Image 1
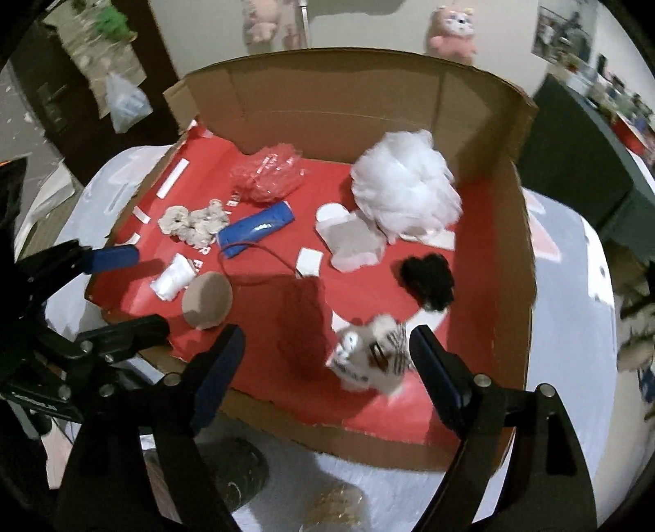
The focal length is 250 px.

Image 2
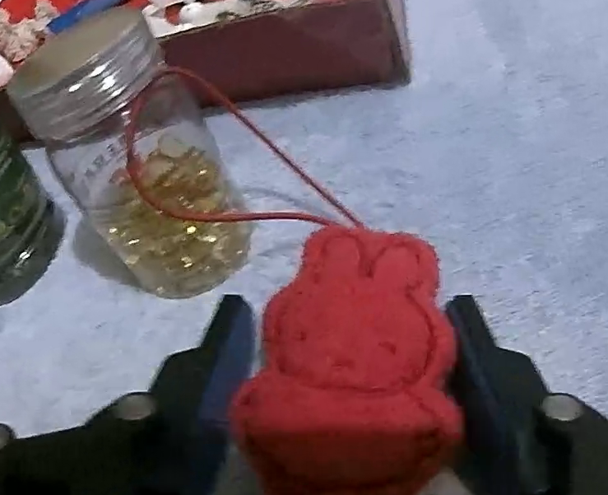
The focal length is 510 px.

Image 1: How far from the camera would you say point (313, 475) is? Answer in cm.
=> 14.0
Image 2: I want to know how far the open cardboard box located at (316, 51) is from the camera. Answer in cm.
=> 17.7
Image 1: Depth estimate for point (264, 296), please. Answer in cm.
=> 21.0
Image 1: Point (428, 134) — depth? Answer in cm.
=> 19.0
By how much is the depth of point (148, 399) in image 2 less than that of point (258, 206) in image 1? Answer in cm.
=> 17.7
